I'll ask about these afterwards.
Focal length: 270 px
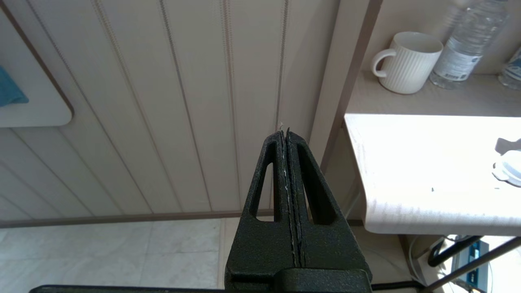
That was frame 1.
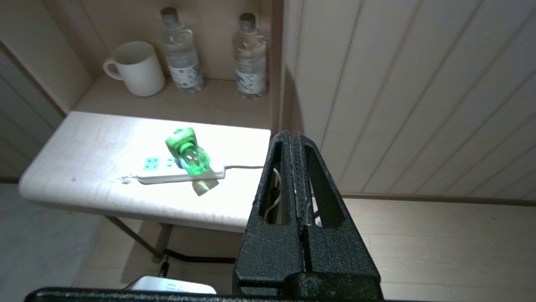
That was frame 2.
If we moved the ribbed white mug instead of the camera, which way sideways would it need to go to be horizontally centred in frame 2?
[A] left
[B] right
[B]
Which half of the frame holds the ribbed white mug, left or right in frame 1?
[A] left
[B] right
[B]
